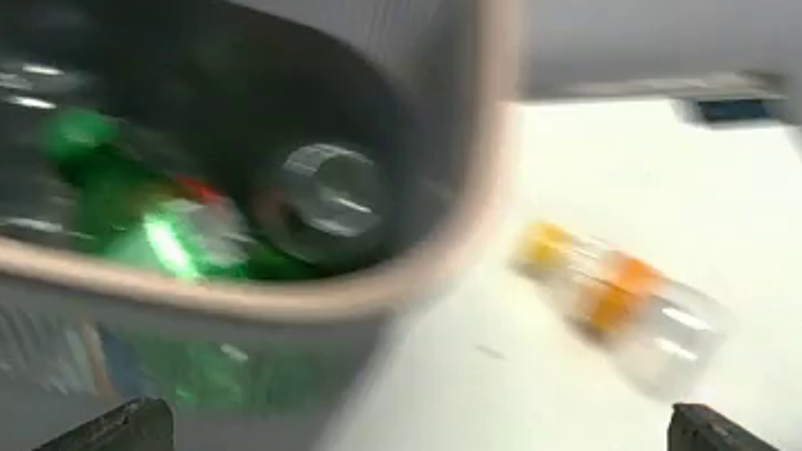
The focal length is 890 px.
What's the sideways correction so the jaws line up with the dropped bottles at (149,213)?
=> left 126 millimeters
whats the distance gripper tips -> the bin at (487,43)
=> 213 millimeters
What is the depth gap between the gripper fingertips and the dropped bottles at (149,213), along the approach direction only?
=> 198 millimeters
